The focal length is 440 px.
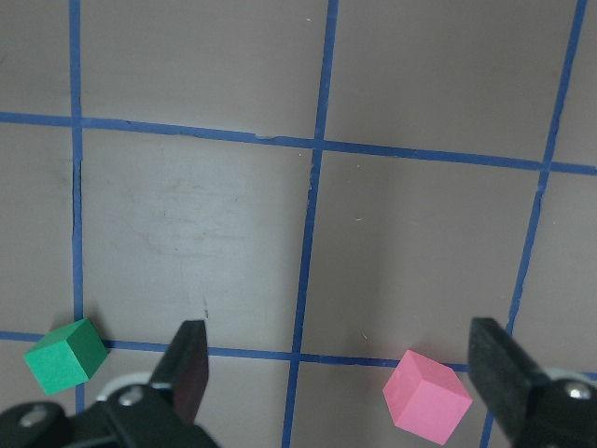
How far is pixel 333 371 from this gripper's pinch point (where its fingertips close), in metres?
0.36

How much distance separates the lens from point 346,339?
0.48m

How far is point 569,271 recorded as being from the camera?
0.48 metres

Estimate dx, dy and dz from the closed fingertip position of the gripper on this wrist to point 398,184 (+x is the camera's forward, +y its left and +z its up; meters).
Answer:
(0.290, -0.084, 0.078)

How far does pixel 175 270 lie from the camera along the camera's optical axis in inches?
18.11

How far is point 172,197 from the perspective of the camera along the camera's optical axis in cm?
44.3

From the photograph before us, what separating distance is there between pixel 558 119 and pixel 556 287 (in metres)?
0.18

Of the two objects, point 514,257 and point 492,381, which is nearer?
point 492,381

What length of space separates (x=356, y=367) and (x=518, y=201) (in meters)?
0.25

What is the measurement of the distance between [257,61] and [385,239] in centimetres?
22.0

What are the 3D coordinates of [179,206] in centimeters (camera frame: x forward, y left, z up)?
(44.5, 12.9, 1.6)

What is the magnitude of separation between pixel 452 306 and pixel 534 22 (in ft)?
0.98

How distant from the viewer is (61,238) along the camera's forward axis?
0.45 meters

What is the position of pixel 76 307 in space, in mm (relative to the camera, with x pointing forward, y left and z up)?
(465, 245, -91)

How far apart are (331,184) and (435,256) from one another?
0.448 ft

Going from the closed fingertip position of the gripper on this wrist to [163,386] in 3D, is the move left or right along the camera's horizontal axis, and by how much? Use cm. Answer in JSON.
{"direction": "left", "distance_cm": 4.7}

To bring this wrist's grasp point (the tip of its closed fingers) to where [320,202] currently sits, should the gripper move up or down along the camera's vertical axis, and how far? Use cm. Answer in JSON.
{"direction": "up", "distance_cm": 6.0}

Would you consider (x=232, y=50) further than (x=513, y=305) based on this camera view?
No

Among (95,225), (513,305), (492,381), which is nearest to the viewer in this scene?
(492,381)

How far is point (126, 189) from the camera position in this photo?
0.44 m

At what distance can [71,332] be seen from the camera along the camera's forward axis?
439 mm

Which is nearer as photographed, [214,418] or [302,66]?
[302,66]

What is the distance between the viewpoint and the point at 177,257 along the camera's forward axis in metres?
0.46

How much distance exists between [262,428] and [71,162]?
1.173 ft

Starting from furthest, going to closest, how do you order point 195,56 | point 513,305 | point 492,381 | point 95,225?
1. point 513,305
2. point 95,225
3. point 195,56
4. point 492,381

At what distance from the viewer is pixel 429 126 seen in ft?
1.43

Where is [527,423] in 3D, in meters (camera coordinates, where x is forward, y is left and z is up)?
(0.089, -0.045, -0.041)
